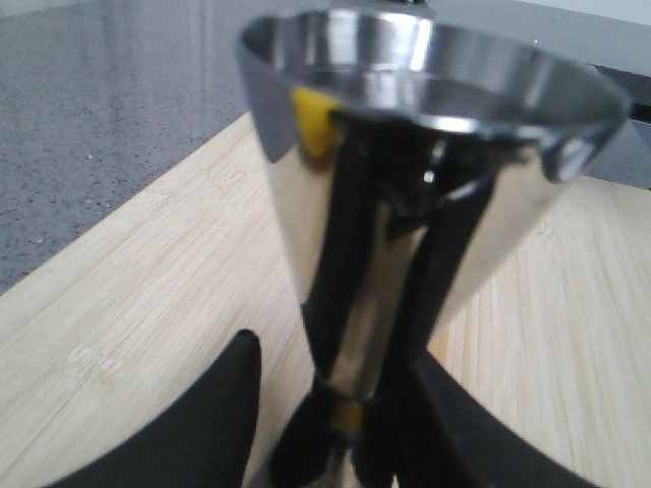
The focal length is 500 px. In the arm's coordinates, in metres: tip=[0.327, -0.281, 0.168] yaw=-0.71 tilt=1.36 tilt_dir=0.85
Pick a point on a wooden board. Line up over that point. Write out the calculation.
Wooden board: pixel (118, 322)
Where the gripper would land: (324, 366)
Error right in the image ≈ -0.066 m
Error up in the image ≈ 0.046 m
Image right, in the arm's axes = (cos(yaw), sin(yaw)) = (cos(-0.71), sin(-0.71)) = (0.758, -0.652)
Image up, in the arm's axes = (-sin(yaw), cos(yaw)) = (0.652, 0.758)
Move = error right × image right + error up × image up = -0.066 × (0.758, -0.652) + 0.046 × (0.652, 0.758) = (-0.020, 0.078) m
Target = tip + move = (0.327, -0.281) + (-0.020, 0.078) = (0.307, -0.203) m
Length of the move = √((-0.020)² + 0.078²) = 0.081 m
Lined up before the move (within 0.02 m)? 0.081 ≥ 0.02, so no
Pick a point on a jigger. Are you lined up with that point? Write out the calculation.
Jigger: pixel (421, 137)
Where the gripper would land: (324, 366)
Error right in the image ≈ 0.002 m
Error up in the image ≈ -0.036 m, ignoring height (the point only appears above the landing spot because of the viewpoint)
Image right, in the arm's axes = (cos(yaw), sin(yaw)) = (cos(-0.71), sin(-0.71)) = (0.758, -0.652)
Image up, in the arm's axes = (-sin(yaw), cos(yaw)) = (0.652, 0.758)
Move = error right × image right + error up × image up = 0.002 × (0.758, -0.652) + (-0.036) × (0.652, 0.758) = (-0.022, -0.029) m
Target = tip + move = (0.327, -0.281) + (-0.022, -0.029) = (0.305, -0.310) m
Length of the move = √((-0.022)² + (-0.029)²) = 0.036 m
Lined up (within 0.02 m)? 0.036 ≥ 0.02, so no
